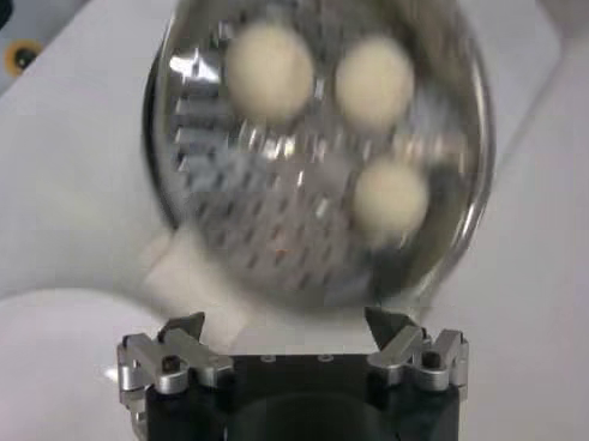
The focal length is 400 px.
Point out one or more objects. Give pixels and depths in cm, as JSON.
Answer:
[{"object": "steamer", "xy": [194, 180], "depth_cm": 31.7}]

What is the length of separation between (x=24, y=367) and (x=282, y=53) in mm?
391

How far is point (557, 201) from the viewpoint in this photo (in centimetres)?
60.0

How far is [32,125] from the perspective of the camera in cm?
39.1

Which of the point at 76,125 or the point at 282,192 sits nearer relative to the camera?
the point at 282,192

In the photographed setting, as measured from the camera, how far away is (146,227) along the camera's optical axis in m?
0.440

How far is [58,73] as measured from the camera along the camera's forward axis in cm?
40.3

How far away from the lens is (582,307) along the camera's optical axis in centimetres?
48.6

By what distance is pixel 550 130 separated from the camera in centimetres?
69.4

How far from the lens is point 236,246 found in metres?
0.336

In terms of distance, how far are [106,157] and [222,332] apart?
0.843ft

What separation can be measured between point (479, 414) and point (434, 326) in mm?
141

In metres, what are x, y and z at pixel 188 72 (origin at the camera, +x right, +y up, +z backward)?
(-0.085, 0.119, -0.314)

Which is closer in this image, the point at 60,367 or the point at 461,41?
the point at 461,41

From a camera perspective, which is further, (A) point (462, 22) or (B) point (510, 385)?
(B) point (510, 385)

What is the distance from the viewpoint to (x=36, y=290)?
0.390m

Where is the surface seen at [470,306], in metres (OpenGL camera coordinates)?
(0.255, -0.125, -0.588)

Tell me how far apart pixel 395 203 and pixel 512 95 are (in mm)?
481
